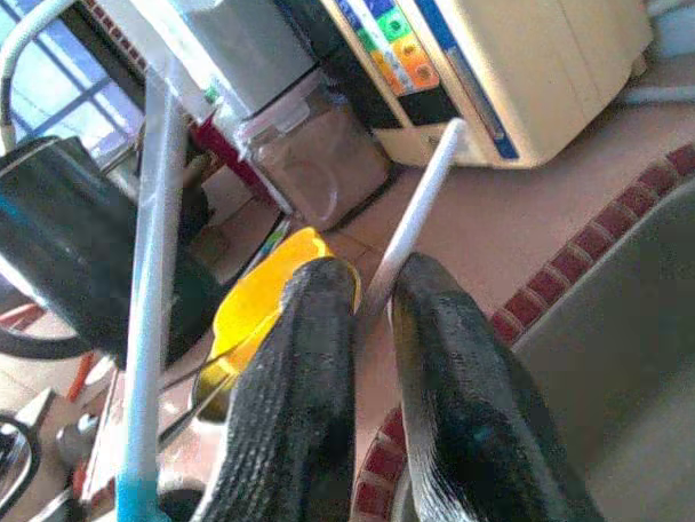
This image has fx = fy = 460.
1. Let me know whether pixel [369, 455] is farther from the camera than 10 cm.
yes
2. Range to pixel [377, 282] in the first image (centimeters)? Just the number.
9.6
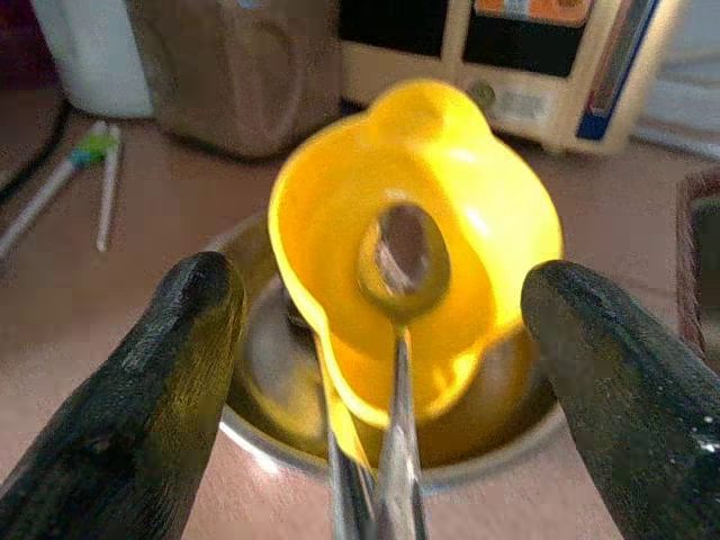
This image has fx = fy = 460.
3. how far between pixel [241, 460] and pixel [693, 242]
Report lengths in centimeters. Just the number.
29.3
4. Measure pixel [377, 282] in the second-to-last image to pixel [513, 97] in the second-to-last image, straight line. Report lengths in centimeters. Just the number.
24.1
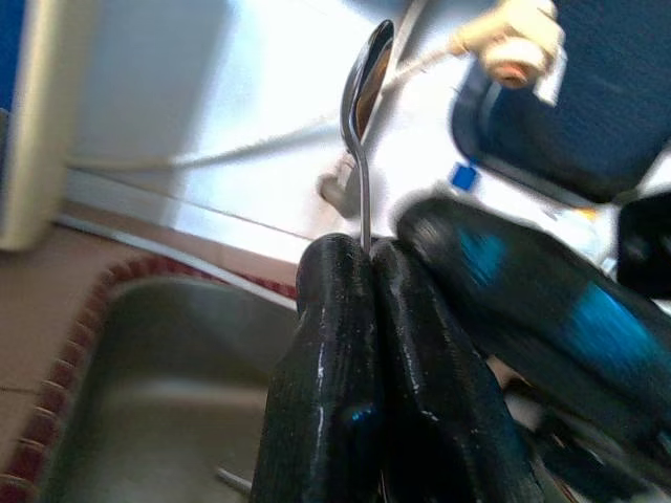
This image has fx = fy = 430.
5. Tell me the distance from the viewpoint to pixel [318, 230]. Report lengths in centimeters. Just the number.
54.0
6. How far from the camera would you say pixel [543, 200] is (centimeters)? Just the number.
59.7
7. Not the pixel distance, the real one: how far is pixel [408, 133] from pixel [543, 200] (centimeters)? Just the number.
22.8
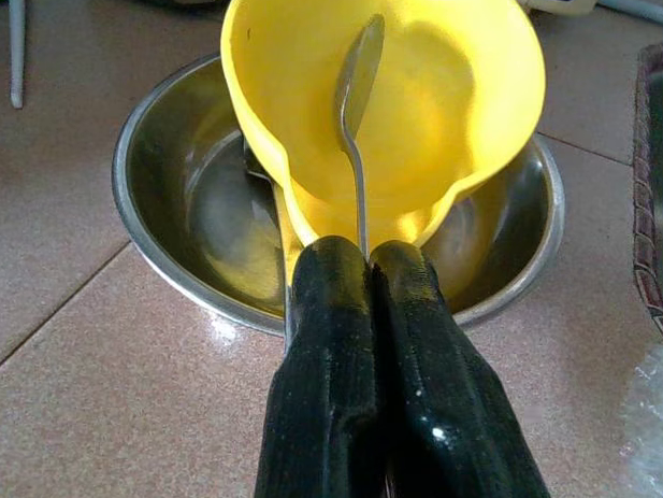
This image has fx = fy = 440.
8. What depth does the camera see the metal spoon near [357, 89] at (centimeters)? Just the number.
18.3
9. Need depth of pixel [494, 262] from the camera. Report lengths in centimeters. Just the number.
16.8
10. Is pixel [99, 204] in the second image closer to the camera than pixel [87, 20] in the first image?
yes
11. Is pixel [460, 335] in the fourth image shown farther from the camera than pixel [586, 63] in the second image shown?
no
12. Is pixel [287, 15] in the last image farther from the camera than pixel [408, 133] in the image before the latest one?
no
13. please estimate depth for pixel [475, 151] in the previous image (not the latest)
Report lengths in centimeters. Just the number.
53.9
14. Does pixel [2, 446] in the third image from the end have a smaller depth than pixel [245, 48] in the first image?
yes
